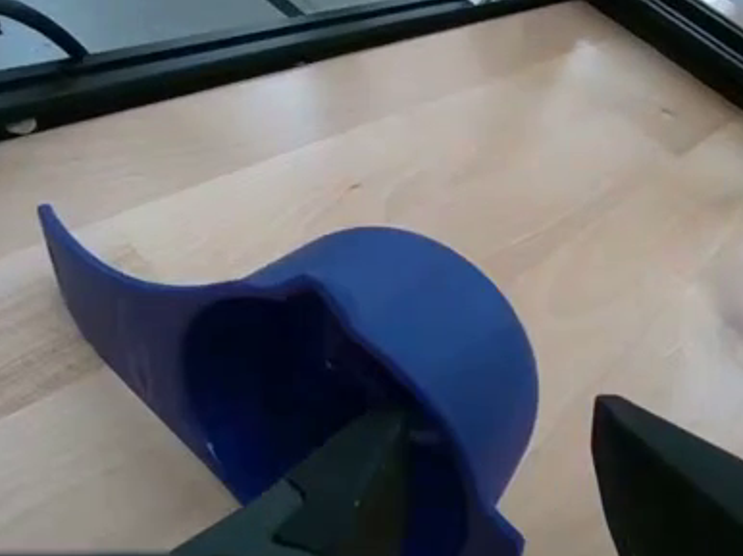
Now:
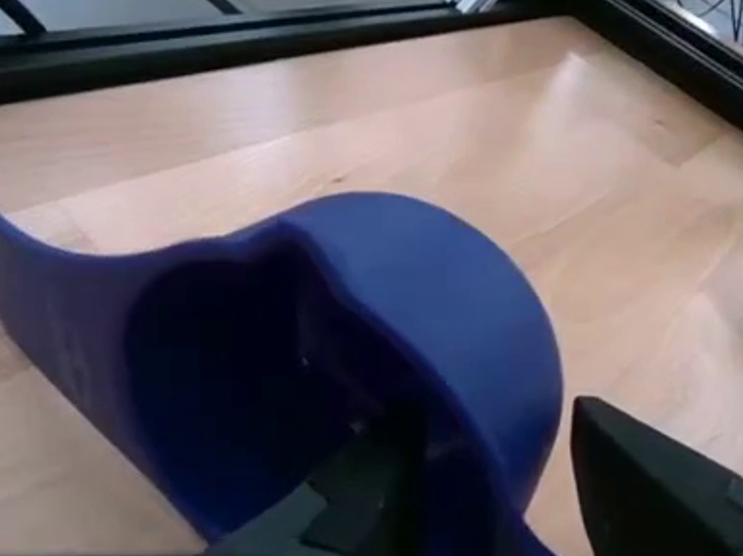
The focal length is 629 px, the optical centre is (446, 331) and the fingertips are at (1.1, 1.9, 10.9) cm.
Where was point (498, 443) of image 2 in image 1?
[471, 443]
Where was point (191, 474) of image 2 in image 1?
[235, 457]
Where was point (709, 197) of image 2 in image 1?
[711, 185]
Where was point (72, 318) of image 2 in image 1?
[137, 332]
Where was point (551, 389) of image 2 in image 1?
[526, 391]
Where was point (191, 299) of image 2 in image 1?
[233, 323]
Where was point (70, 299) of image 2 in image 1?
[137, 323]
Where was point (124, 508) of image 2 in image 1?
[182, 483]
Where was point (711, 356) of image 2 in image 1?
[697, 345]
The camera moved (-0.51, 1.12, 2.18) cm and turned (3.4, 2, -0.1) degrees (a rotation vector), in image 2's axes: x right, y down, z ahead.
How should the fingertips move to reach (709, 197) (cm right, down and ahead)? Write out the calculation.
Same point in image 1: (711, 185)
Lens distortion: small
Without the rotation = (711, 185) rotated by (-3.4, -2, 0.1) degrees = (683, 226)
Shift in y = 226 - 197 = 29 px
Pixels from centre = 226 - 331 = -105 px
Depth = (focal length × move down - pixels from centre × move ahead) / shift = (629 × 1.12 - (-105) × 2.18) / 29 = (704.48 - (-228.9)) / 29 = 933.38 / 29 = 32.2 cm
Right of the camera = (x - centre x) × depth / focal length = (709 - 446) × 32.2 / 629 = 13.5 cm
Down from the camera = (y - centre y) × depth / focal length = (197 - 331) × 32.2 / 629 = -6.9 cm
Offset = (right, down, depth) - fingertips = (13.5, -6.9, 32.2) - (1.1, 1.9, 10.9) = (12.4, -8.8, 21.3) cm
Between the fingers? no
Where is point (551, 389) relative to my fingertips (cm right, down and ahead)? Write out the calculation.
Same point in image 1: (526, 391)
Lens distortion: small
Without the rotation = (526, 391) rotated by (-3.4, -2, 0.1) degrees = (504, 429)
Shift in x = 504 - 551 = -47 px
Pixels from centre = 504 - 446 = 58 px
Depth = (focal length × move right - pixels from centre × move ahead) / shift = (629 × (-0.51) - 58 × 2.18) / (-47) = (-320.79 - 126.44) / (-47) = -447.23 / (-47) = 9.5 cm
Right of the camera = (x - centre x) × depth / focal length = (551 - 446) × 9.5 / 629 = 1.6 cm
Down from the camera = (y - centre y) × depth / focal length = (389 - 331) × 9.5 / 629 = 0.9 cm
Offset = (right, down, depth) - fingertips = (1.6, 0.9, 9.5) - (1.1, 1.9, 10.9) = (0.5, -1.0, -1.4) cm
Between the fingers? maybe
